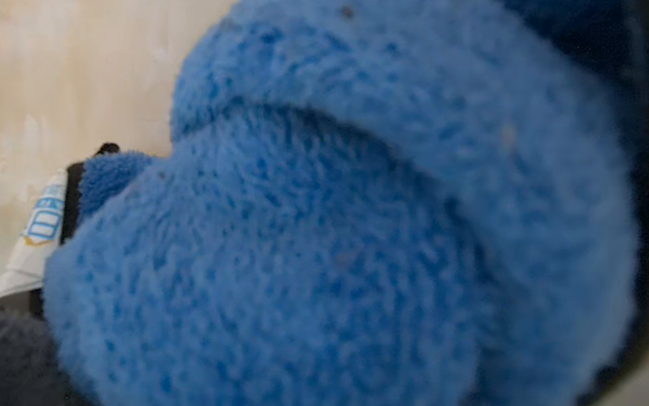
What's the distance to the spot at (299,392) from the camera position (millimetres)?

51 millimetres

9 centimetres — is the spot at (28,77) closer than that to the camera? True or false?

false

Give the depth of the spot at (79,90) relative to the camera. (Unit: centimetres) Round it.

18 centimetres

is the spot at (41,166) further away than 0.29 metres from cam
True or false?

false

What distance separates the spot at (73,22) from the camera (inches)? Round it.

7 inches

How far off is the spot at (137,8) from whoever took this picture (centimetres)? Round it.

16 centimetres

